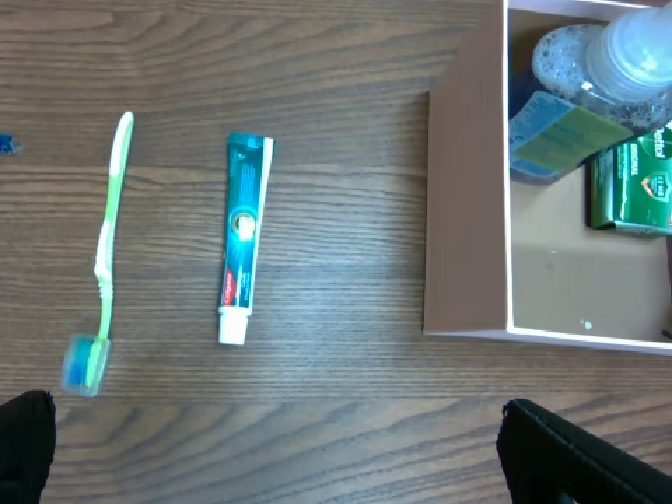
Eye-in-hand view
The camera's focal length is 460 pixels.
Tell me how much farther the gripper must advance to line up with the green toothbrush located at (87, 356). Tell me briefly.

About 5.9 inches along the axis.

Tool frame: the soap bottle located at (594, 97)'s up/down offset from the tool axis? Answer in a sentence.

Jog 1.7 inches up.

How far is the teal toothpaste tube located at (248, 146) from the end of the gripper fingers? Answer in a sentence.

The gap is 9.8 inches.

What's the camera's distance to the soap bottle located at (594, 97)? Tell me briefly.

Around 9.2 inches.

Do we move right or left to line up with the green toothbrush located at (87, 356)? Tell me briefly.

Left, I think.

